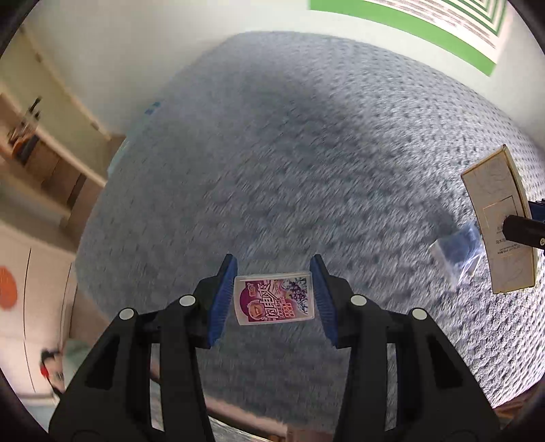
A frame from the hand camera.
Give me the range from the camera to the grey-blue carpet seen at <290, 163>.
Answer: 23.7 cm.
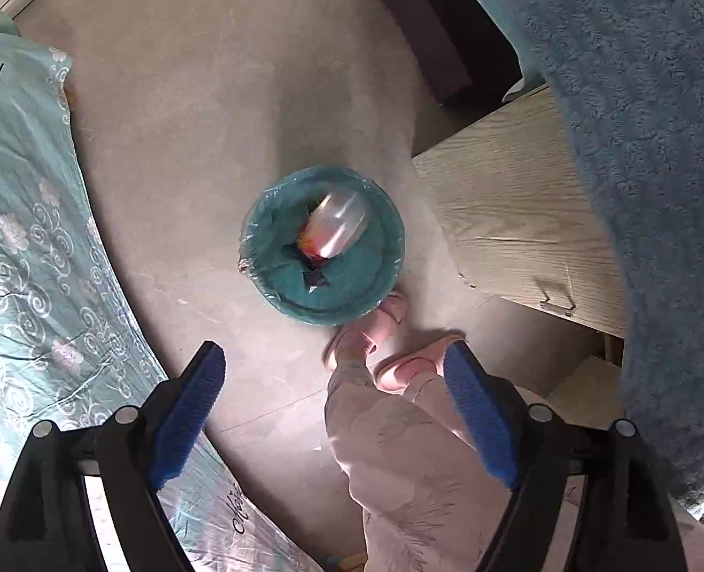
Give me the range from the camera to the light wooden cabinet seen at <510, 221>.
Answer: 45.6 cm.
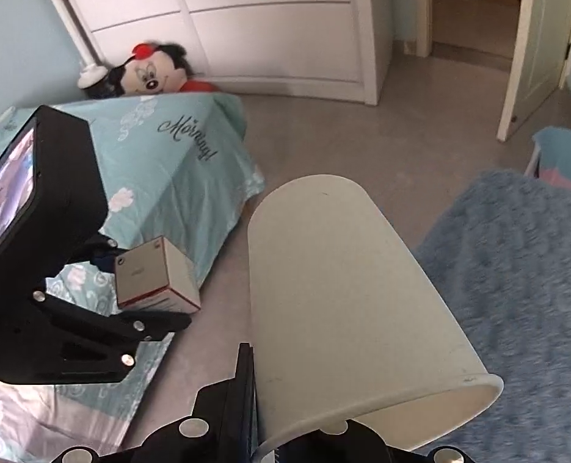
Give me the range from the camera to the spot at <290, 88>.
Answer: 168.7 cm.
